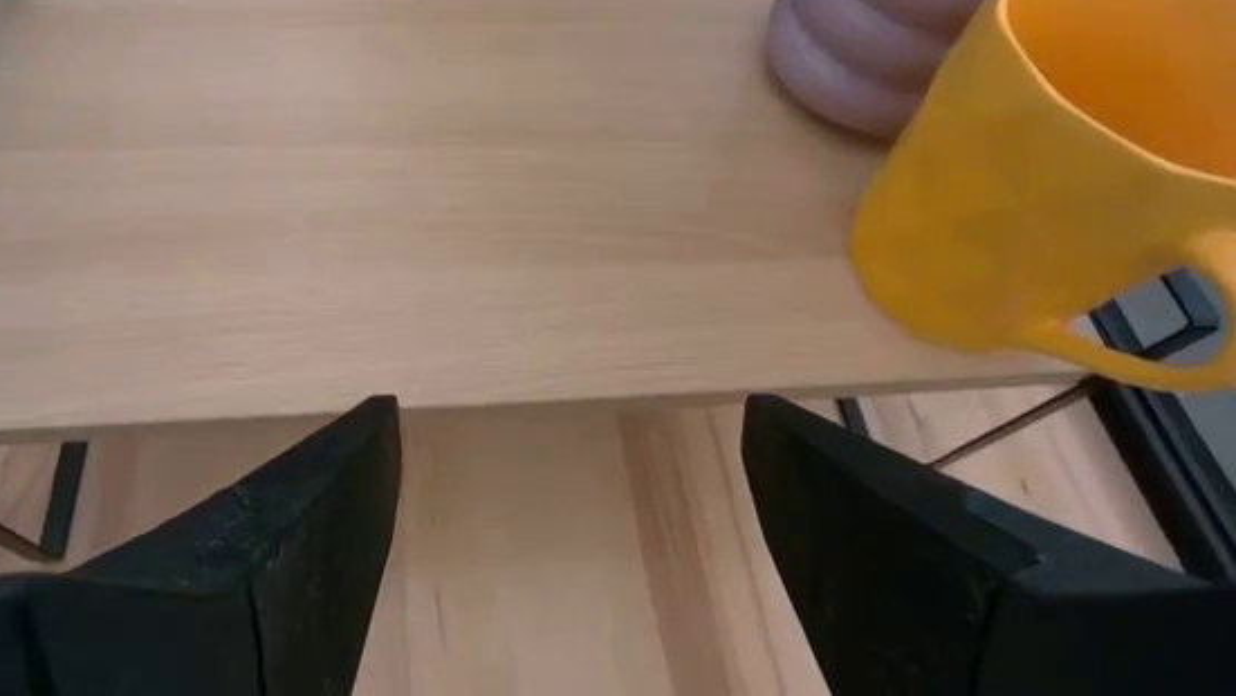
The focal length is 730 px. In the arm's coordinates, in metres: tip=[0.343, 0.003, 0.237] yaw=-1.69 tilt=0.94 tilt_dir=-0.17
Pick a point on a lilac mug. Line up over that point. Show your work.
Lilac mug: at (902, 12)
Spot straight below the gripper: (489, 652)
Error right in the image ≈ 0.123 m
Error up in the image ≈ 0.169 m
Image right, in the arm's axes = (cos(yaw), sin(yaw)) = (cos(-1.69), sin(-1.69)) = (-0.119, -0.993)
Image up, in the arm's axes = (-sin(yaw), cos(yaw)) = (0.993, -0.119)
Move = error right × image right + error up × image up = 0.123 × (-0.119, -0.993) + 0.169 × (0.993, -0.119) = (0.153, -0.142) m
Goal = tip + move = (0.343, 0.003) + (0.153, -0.142) = (0.496, -0.139) m
Distance to move = √(0.153² + (-0.142)²) = 0.209 m
Lined up before the move (within 0.02 m)? 0.209 ≥ 0.02, so no
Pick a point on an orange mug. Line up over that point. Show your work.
Orange mug: at (1057, 180)
Spot straight below the gripper: (489, 652)
Error right in the image ≈ 0.126 m
Error up in the image ≈ 0.077 m
Image right, in the arm's axes = (cos(yaw), sin(yaw)) = (cos(-1.69), sin(-1.69)) = (-0.119, -0.993)
Image up, in the arm's axes = (-sin(yaw), cos(yaw)) = (0.993, -0.119)
Move = error right × image right + error up × image up = 0.126 × (-0.119, -0.993) + 0.077 × (0.993, -0.119) = (0.061, -0.134) m
Goal = tip + move = (0.343, 0.003) + (0.061, -0.134) = (0.404, -0.131) m
Distance to move = √(0.061² + (-0.134)²) = 0.147 m
Lined up before the move (within 0.02 m)? 0.147 ≥ 0.02, so no
